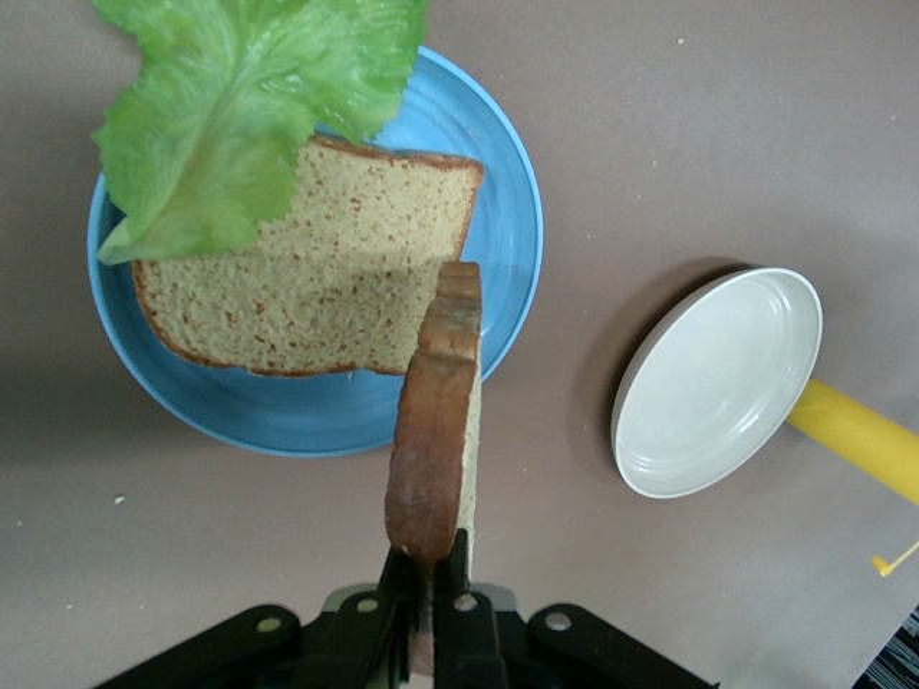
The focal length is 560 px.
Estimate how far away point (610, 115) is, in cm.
30.5
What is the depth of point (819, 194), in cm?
40.9
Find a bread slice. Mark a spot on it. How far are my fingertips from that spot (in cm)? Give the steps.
Where the fingertips would meet: pixel (429, 561), depth ≈ 16.4 cm
Bread slice: pixel (330, 294), depth ≈ 25.8 cm
Ahead = object depth − fingertip depth = 25.8 − 16.4 = 9.4 cm
Right of the fingertips ≈ -5.1 cm
Down from the fingertips ≈ -8.8 cm
Distance = √(ahead² + right² + down²) = √(9.4² + (-5.1)² + (-8.8)²) = 13.8 cm
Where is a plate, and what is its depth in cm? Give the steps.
Position in the image: (720, 372)
Opposite edges: (621, 472), (809, 284)
Apparent span = √((809 − 621)² + (472 − 284)²) = 266 px
Physical span ≈ 20.2 cm
Distance = focal length × physical span ÷ apparent span = 560 × 20.2 ÷ 266 = 42.5 cm
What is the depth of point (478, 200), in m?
0.283
